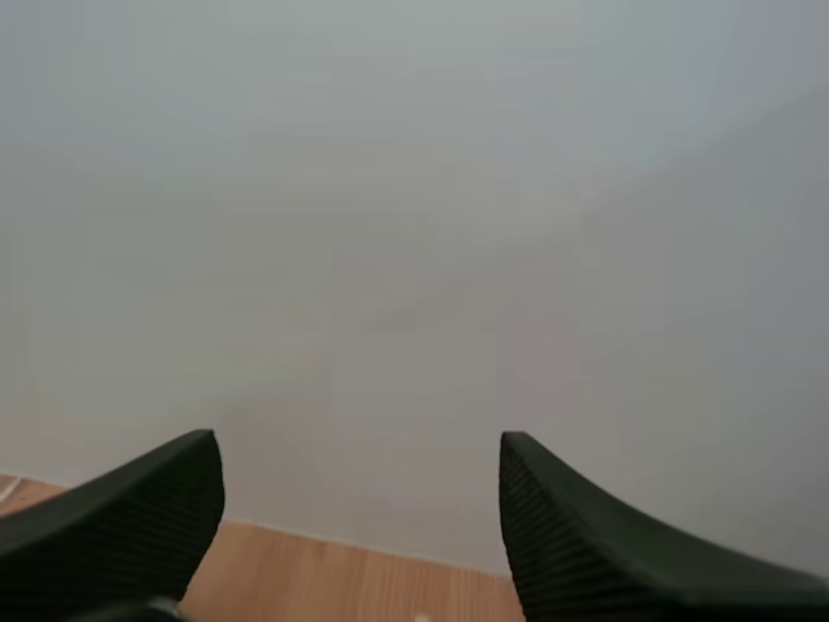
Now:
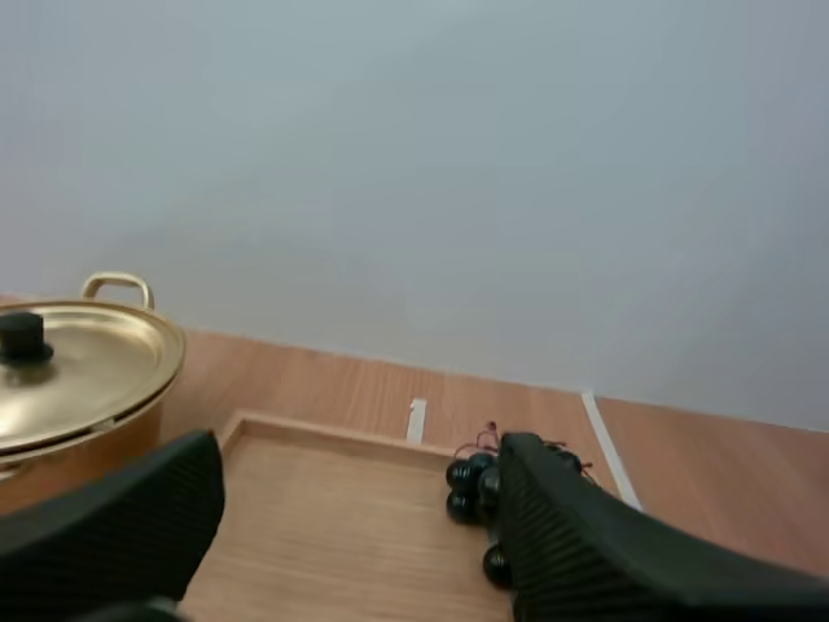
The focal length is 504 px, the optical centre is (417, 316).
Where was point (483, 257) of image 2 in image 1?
[486, 474]
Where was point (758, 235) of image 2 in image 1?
[786, 466]
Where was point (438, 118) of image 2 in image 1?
[431, 359]
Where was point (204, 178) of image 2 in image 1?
[206, 398]
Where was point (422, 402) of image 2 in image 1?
[426, 617]
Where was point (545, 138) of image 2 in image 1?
[546, 377]
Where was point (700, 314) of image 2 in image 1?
[721, 531]
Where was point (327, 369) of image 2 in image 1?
[334, 571]
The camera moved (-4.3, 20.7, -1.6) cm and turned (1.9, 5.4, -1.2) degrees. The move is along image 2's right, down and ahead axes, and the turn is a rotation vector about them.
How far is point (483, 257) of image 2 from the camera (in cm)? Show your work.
Same point in image 1: (486, 474)
Lens distortion: small
Corrected for the turn = (486, 474) rotated by (-1.9, -5.4, 1.2) degrees = (435, 492)
Disparity in y = 492 - 257 = 235 px
Pixels from centre = 492 - 316 = 176 px
Depth = (focal length * move down - pixels from centre * move ahead) / disparity = (504 * 20.7 - 176 * (-1.6)) / 235 = (10432.8 - (-281.6)) / 235 = 10714.4 / 235 = 45.6 cm
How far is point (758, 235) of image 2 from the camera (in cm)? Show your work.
Same point in image 1: (786, 466)
Lens distortion: small
Corrected for the turn = (786, 466) rotated by (-1.9, -5.4, 1.2) degrees = (718, 482)
Disparity in y = 482 - 235 = 247 px
Pixels from centre = 482 - 316 = 166 px
Depth = (focal length * move down - pixels from centre * move ahead) / disparity = (504 * 20.7 - 166 * (-1.6)) / 247 = (10432.8 - (-265.6)) / 247 = 10698.4 / 247 = 43.3 cm
